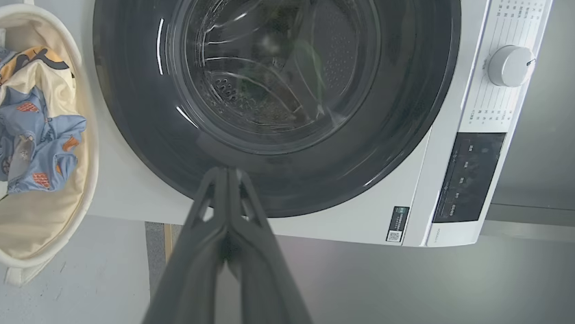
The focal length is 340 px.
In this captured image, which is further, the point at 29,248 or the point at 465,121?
the point at 465,121

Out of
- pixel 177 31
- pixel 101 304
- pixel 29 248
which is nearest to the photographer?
pixel 29 248

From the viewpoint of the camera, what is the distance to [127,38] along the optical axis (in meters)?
0.438

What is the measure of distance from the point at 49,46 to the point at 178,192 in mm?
296

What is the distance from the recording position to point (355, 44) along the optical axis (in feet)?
1.634

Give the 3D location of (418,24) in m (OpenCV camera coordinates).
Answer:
(0.176, -0.186, 0.470)

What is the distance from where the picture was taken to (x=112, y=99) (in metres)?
0.461

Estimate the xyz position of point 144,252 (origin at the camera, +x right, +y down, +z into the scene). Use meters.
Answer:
(-0.608, 0.396, 1.402)

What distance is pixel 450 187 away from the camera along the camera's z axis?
0.586m

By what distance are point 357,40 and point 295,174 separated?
21.8cm

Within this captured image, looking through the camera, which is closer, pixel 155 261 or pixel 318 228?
pixel 318 228

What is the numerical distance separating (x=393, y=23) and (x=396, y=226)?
1.066 feet

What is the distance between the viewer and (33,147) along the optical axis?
0.347m

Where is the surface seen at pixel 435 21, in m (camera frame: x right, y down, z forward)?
(0.194, -0.184, 0.459)

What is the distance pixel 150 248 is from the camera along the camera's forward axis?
1.429 meters

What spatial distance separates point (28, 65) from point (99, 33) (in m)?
0.113

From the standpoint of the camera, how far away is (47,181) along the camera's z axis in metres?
0.359

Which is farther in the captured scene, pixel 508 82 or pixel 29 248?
pixel 508 82

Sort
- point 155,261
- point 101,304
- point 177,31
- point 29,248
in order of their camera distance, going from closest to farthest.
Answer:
point 29,248 < point 177,31 < point 101,304 < point 155,261

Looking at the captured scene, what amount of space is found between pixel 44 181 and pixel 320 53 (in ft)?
1.346

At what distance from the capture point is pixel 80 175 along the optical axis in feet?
1.616

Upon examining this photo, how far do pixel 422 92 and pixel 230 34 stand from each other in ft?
0.952

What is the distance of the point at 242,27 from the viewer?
50.4 centimetres
